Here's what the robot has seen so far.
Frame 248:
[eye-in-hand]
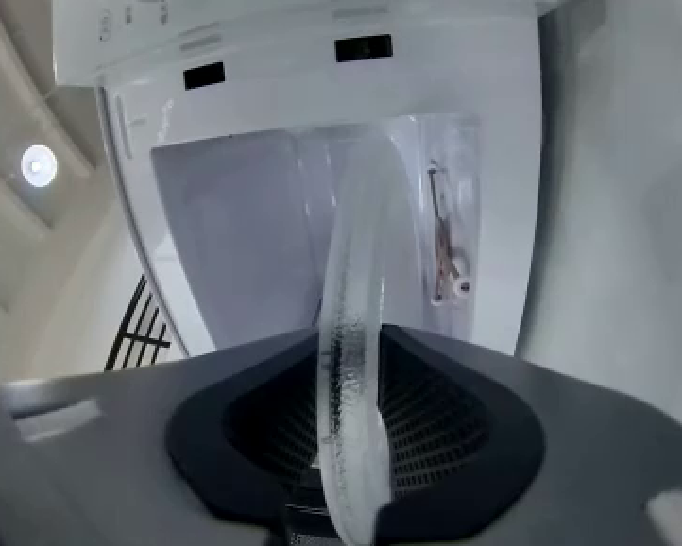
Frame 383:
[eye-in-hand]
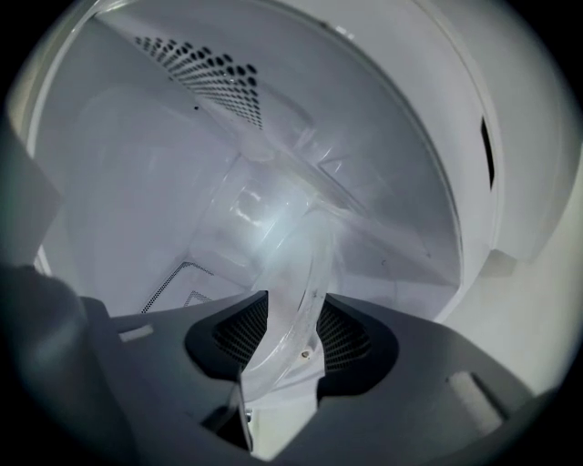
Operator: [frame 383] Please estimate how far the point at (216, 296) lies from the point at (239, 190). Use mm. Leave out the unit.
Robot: 242
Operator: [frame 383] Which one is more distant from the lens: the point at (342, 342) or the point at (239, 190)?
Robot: point at (239, 190)
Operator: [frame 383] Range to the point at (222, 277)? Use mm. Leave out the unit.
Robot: 308
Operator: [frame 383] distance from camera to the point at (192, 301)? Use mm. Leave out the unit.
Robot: 232
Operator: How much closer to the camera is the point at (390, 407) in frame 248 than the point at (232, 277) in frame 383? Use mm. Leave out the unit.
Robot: 208
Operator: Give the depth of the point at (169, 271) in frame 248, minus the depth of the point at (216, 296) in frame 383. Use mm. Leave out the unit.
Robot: -100
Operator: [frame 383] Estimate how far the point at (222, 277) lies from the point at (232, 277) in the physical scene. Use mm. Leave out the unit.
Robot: 25
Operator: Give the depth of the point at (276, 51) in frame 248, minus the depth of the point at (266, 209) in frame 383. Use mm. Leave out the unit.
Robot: -197
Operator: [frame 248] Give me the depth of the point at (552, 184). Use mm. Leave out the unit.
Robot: 124
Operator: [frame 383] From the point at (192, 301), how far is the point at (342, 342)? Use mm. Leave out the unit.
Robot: 303
